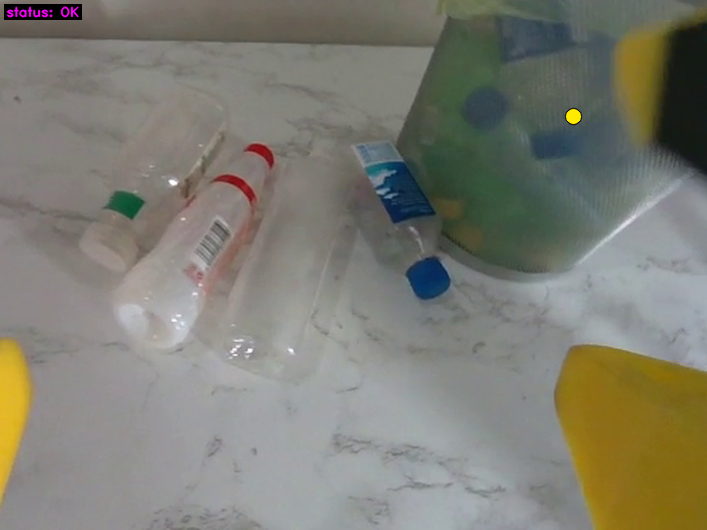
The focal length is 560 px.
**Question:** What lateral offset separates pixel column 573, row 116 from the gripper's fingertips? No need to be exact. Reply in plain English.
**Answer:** Looks like 18 cm to the right.

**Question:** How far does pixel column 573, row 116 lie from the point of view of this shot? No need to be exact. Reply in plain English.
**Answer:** Depth: 36 cm.

